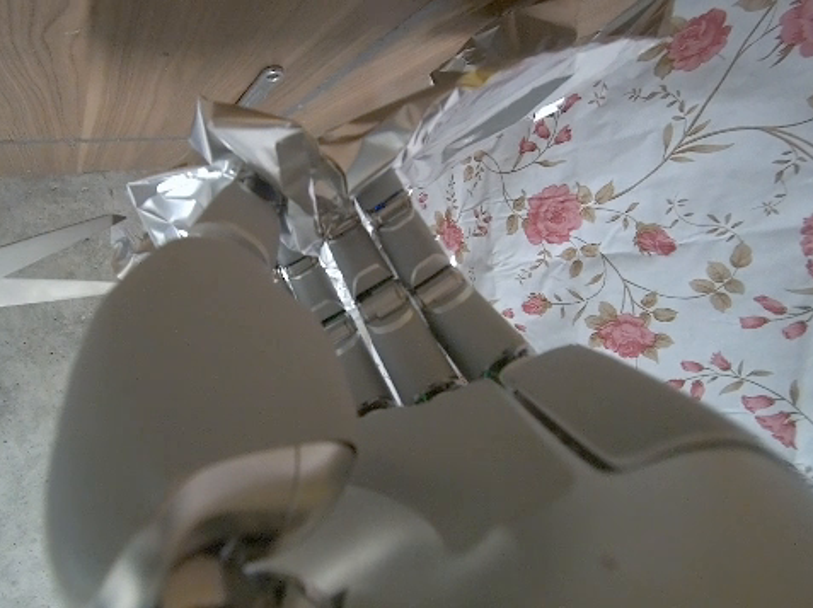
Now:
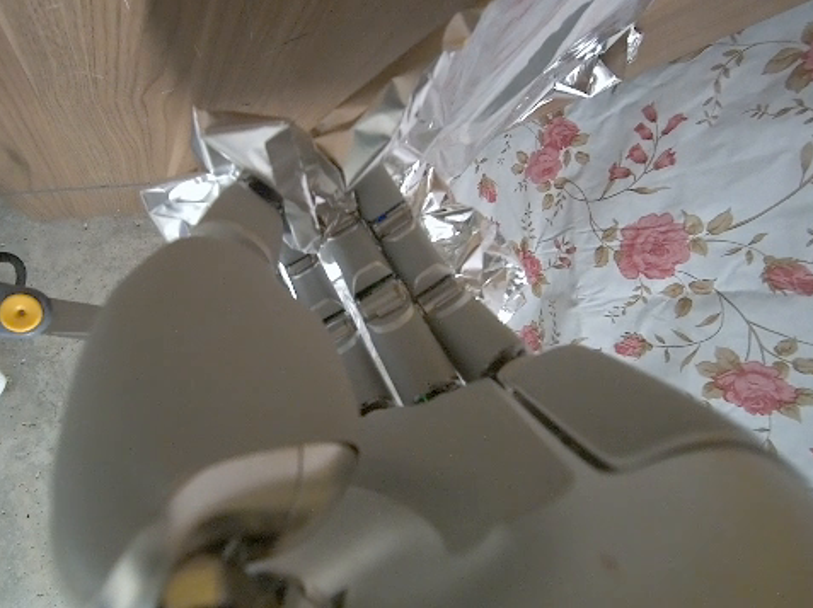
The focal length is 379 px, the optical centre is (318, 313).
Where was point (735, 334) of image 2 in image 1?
[613, 291]
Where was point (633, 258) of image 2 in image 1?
[537, 225]
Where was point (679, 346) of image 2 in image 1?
[572, 303]
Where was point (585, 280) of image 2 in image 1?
[499, 246]
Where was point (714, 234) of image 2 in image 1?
[600, 203]
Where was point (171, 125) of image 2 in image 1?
[82, 71]
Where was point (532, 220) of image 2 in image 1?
[455, 191]
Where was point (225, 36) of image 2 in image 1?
out of view
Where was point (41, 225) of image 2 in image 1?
out of view
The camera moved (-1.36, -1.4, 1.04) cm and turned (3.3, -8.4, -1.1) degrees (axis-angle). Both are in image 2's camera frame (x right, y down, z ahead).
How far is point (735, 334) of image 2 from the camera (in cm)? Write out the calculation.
In image 1: (613, 291)
Lens distortion: small
Without the rotation = (613, 291) rotated by (-3.3, 8.4, 1.1) degrees = (714, 318)
Parallax in x = 714 − 735 = -21 px
Pixels from centre = 714 − 318 = 396 px
Depth = (focal length × move right − pixels from centre × move ahead) ÷ parallax = (379 × (-1.36) − 396 × 1.04) ÷ (-21) = (-515.44 − 411.84) ÷ (-21) = -927.28 ÷ (-21) = 44.2 cm
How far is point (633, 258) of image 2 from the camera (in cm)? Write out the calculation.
In image 1: (537, 225)
Lens distortion: small
Without the rotation = (537, 225) rotated by (-3.3, 8.4, 1.1) degrees = (617, 245)
Parallax in x = 617 − 633 = -16 px
Pixels from centre = 617 − 318 = 299 px
Depth = (focal length × move right − pixels from centre × move ahead) ÷ parallax = (379 × (-1.36) − 299 × 1.04) ÷ (-16) = (-515.44 − 310.96) ÷ (-16) = -826.4 ÷ (-16) = 51.6 cm
